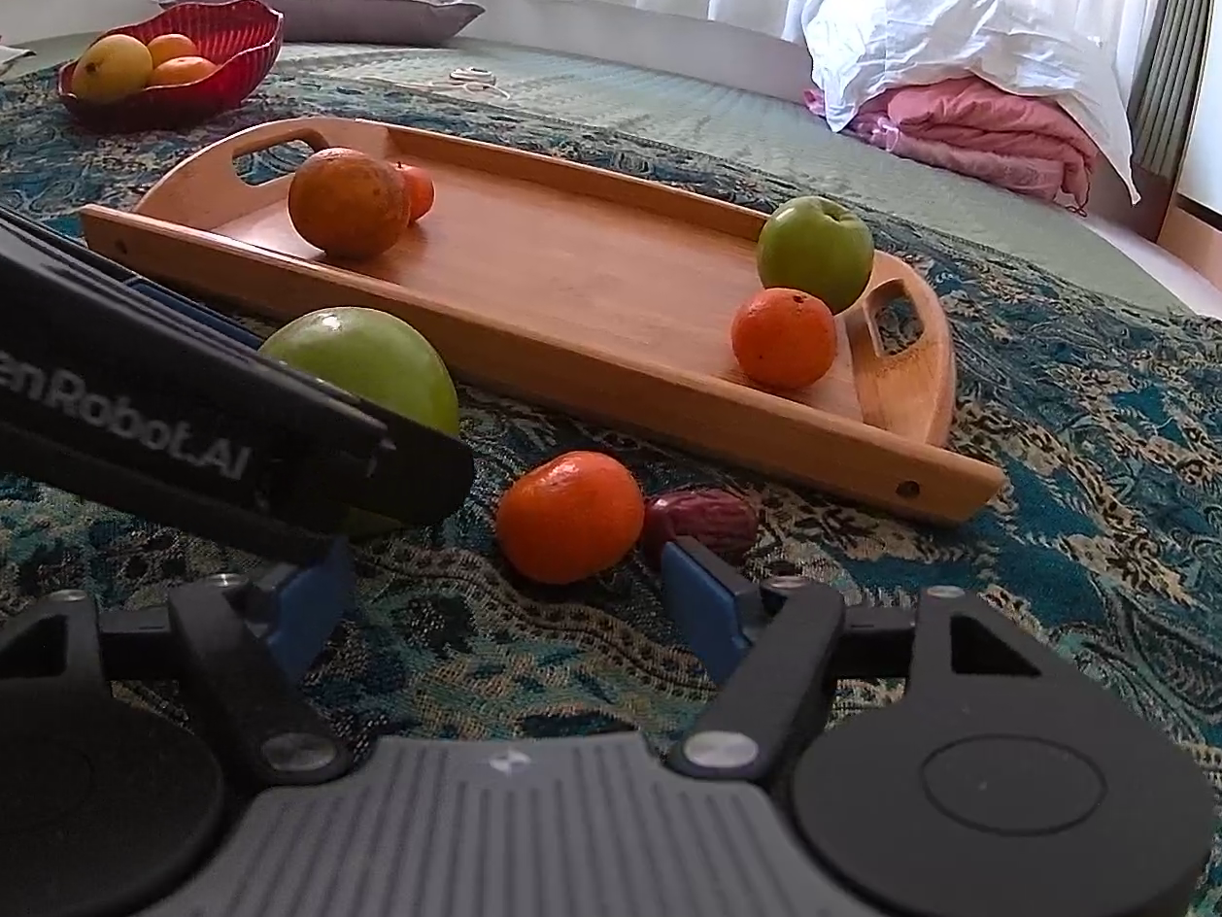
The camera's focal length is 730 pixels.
Prompt: Which side edge of the image does the small orange located at <566, 523> manage to be nearer to than the green apple located at <814, 247>, right or left?
Response: left

Prompt: Sorting objects by depth in ascending order, with depth measured from the camera, which comes first, the small orange located at <566, 523> or the green apple located at <814, 247>?
Response: the small orange

Prompt: A laser rangefinder at the camera fires one pulse that strikes both the small orange located at <566, 523> and the green apple located at <814, 247>. Does the reflection off the small orange located at <566, 523> come back earlier?
Response: yes

Prompt: Suppose the small orange located at <566, 523> is pushed on its left side, camera view. Does it slide toward the green apple located at <814, 247>?
Response: yes

